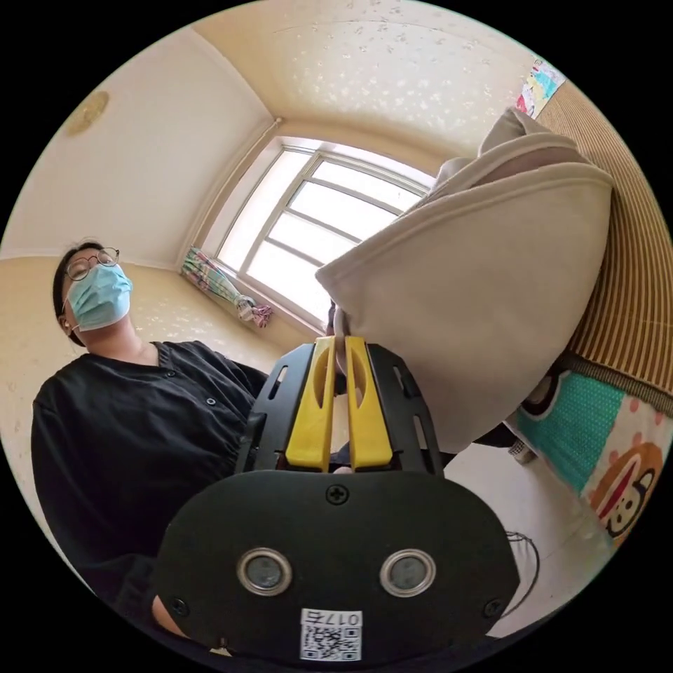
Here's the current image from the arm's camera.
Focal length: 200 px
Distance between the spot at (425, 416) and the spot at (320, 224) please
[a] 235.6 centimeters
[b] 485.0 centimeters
[a]
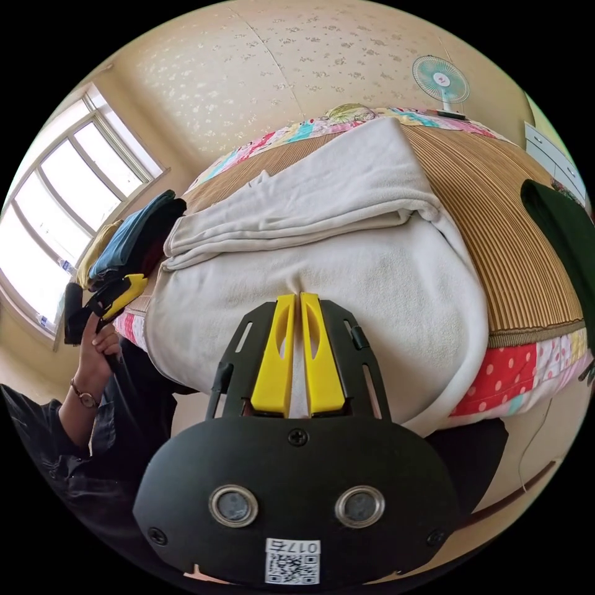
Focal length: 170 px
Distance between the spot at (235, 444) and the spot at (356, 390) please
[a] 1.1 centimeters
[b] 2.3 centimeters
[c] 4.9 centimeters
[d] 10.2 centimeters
[c]
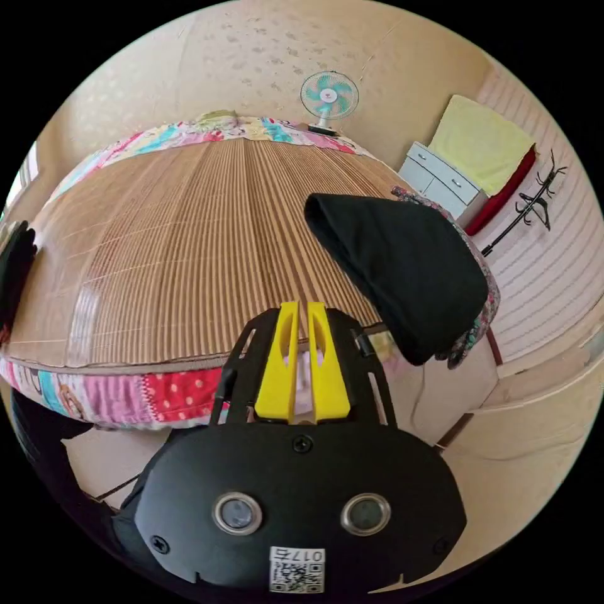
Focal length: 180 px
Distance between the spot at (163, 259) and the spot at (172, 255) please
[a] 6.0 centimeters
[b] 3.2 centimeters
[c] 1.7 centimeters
[c]
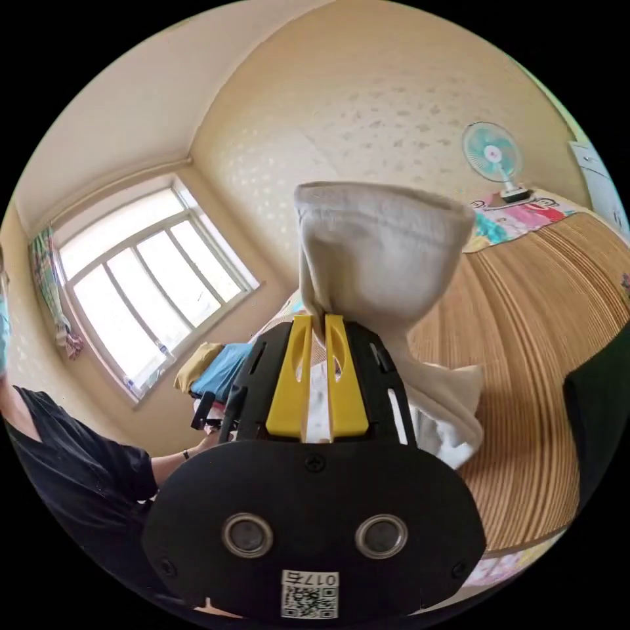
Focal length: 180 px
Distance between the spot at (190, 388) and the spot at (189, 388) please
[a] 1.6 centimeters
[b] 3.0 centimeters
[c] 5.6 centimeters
[a]
